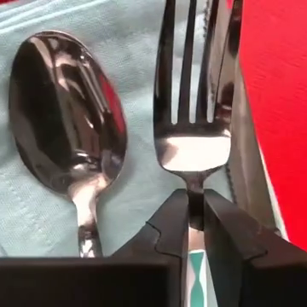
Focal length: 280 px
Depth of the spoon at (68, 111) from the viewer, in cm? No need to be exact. Depth: 10 centimetres.
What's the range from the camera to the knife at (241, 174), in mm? Looks like 122 millimetres.
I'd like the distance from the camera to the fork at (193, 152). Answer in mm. 102 millimetres.
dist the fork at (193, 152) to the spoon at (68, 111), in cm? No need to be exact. Best guess: 5 centimetres.
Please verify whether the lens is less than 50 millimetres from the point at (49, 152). No
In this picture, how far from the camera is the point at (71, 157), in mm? It's about 105 millimetres away.
